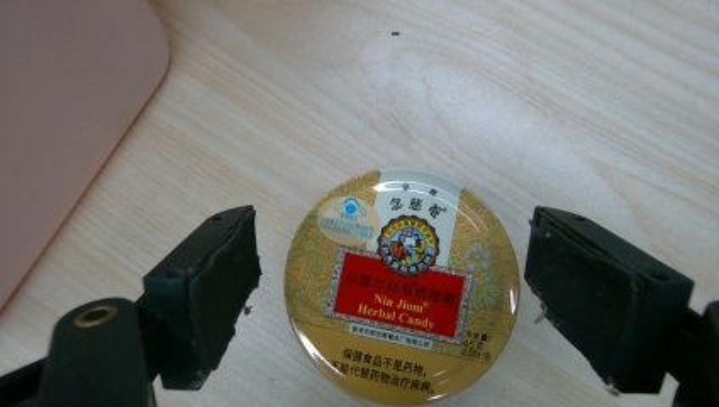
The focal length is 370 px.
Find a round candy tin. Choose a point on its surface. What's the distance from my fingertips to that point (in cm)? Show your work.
Where the fingertips would meet: pixel (388, 224), depth ≈ 11.2 cm
Round candy tin: pixel (402, 278), depth ≈ 10.9 cm
Ahead = object depth - fingertip depth = 10.9 - 11.2 = -0.3 cm
Right of the fingertips ≈ 0.4 cm
Down from the fingertips ≈ 1.6 cm
Distance = √(ahead² + right² + down²) = √((-0.3)² + 0.4² + 1.6²) = 1.7 cm
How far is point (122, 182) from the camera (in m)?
0.140
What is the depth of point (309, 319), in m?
0.109
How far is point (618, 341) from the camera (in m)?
0.065
